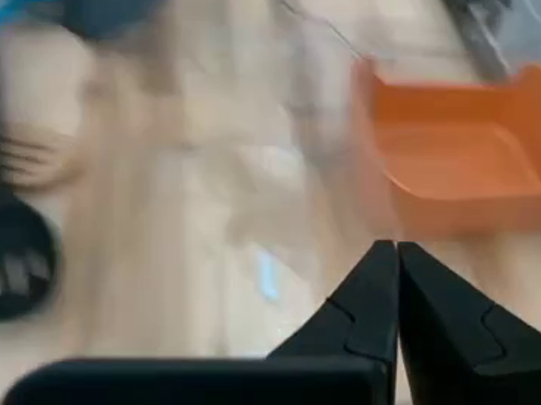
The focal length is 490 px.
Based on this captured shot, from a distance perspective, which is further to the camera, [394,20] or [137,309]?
[394,20]

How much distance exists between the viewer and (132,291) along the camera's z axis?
343mm

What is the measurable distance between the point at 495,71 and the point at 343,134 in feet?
0.68

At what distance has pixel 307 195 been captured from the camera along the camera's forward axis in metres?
0.40

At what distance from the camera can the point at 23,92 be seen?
16.85 inches

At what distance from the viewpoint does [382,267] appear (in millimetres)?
86

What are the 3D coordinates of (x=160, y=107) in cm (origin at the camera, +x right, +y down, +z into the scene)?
(-9.2, -8.2, 43.7)

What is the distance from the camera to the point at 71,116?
1.379ft

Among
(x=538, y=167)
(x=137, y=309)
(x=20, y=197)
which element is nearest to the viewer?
(x=137, y=309)

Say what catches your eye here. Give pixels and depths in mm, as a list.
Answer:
- orange bin (486, 152): 443 mm

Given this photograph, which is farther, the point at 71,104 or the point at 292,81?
the point at 292,81

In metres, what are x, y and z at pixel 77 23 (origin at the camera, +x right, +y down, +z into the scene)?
(-0.171, -0.162, 0.464)

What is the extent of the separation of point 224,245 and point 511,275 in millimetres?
229

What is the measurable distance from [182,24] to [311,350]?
19.30 inches

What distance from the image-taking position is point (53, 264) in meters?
0.33

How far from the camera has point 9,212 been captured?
13.47 inches

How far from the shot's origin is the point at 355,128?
36.2 centimetres

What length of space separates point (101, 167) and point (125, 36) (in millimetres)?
155
